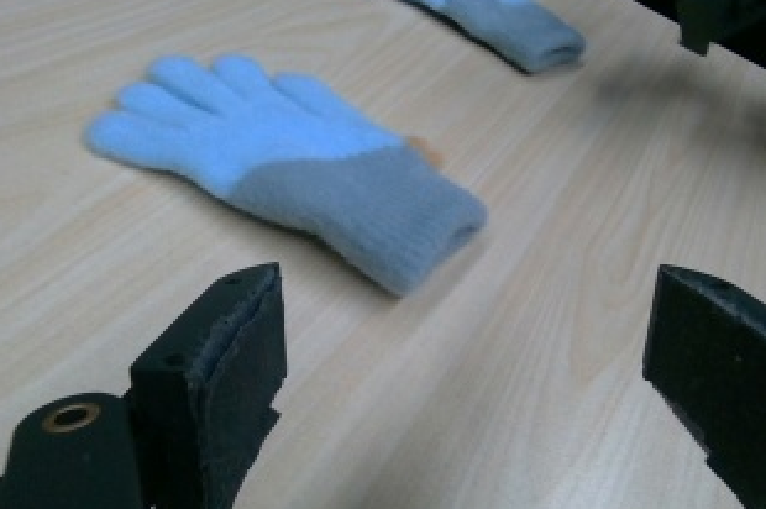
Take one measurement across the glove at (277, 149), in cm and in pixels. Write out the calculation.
Physical span ≈ 13.3 cm
Opposite edges: (136, 83), (467, 239)
Span in the image = √((467 − 136)² + (239 − 83)²) = 366 px
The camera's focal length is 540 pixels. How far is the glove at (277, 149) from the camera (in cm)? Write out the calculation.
Distance from the camera = focal length × physical span / span in the image = 540 × 13.3 / 366 = 19.6 cm
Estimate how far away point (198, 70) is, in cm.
20.6
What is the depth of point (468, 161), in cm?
22.8
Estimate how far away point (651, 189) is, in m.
0.254
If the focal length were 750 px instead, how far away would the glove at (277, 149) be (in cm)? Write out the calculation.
Distance from the camera = focal length × physical span / span in the image = 750 × 13.3 / 366 = 27.3 cm
